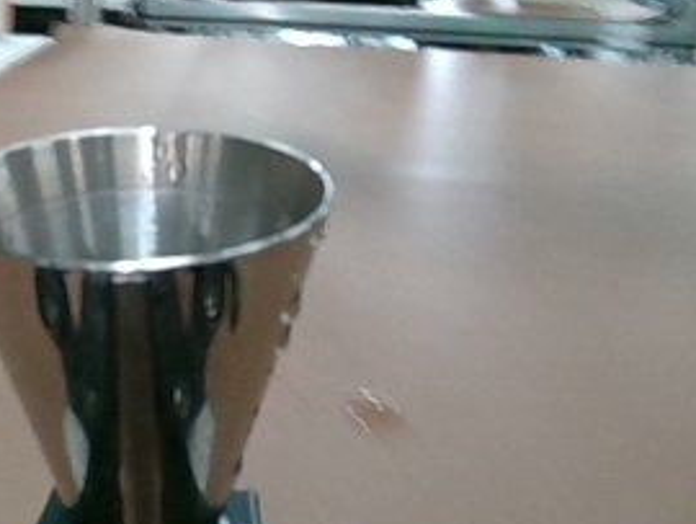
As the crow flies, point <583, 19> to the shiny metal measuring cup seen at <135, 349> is 2230 mm.
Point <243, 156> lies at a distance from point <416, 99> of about 1076 mm.
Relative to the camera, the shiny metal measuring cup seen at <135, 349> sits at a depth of 107 mm.
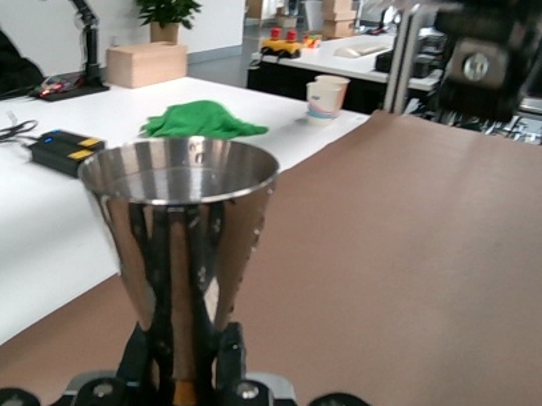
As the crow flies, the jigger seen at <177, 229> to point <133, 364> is 50 mm.
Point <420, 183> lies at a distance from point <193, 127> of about 411 mm.
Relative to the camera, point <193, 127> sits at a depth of 955 mm.
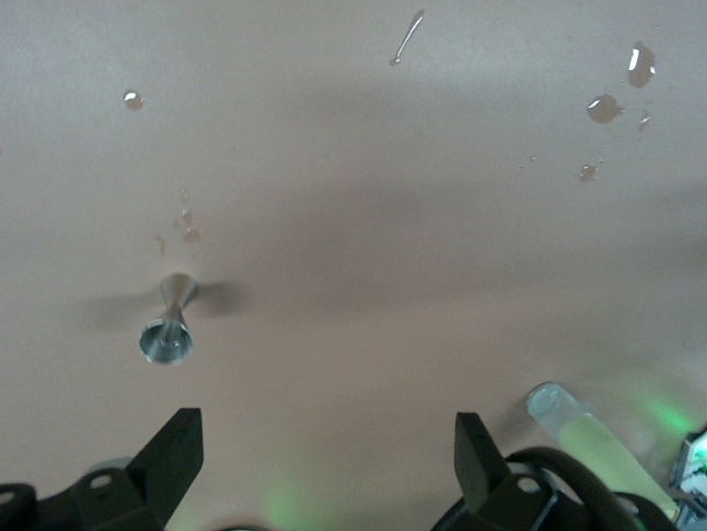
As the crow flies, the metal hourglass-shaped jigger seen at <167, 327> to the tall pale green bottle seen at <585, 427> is 608 mm.
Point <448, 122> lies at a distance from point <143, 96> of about 330 mm.
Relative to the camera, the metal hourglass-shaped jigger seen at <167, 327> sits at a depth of 399 mm.
